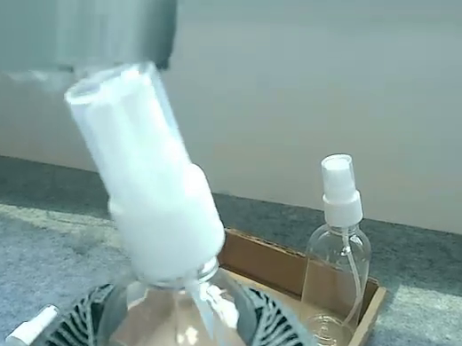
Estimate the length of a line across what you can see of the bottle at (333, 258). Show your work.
True span ≈ 4.0 cm
Opposite edges: (307, 255), (368, 262)
Apparent span = √((368 − 307)² + (262 − 255)²) = 61 px
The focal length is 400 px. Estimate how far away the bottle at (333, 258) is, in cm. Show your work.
Depth = focal length × true span / apparent span = 400 × 4.0 / 61 = 26.2 cm
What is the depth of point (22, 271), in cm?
39.3
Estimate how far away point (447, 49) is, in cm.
36.2
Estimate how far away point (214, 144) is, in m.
0.501
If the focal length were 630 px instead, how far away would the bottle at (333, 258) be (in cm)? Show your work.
Depth = focal length × true span / apparent span = 630 × 4.0 / 61 = 41.3 cm
